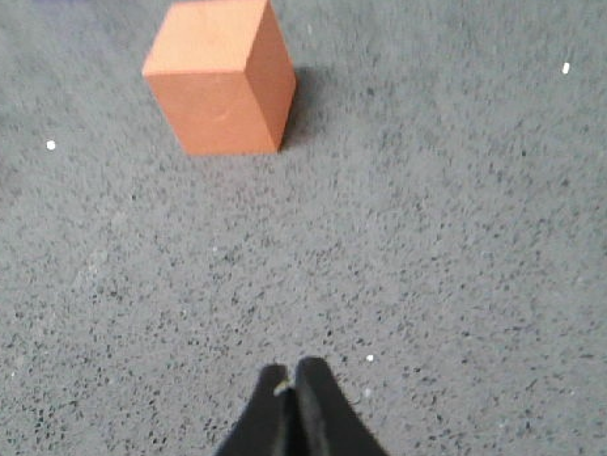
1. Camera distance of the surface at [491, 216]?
roughly 31.2 centimetres
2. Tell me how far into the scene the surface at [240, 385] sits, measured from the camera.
roughly 28.9 centimetres
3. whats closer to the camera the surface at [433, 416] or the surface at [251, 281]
the surface at [433, 416]
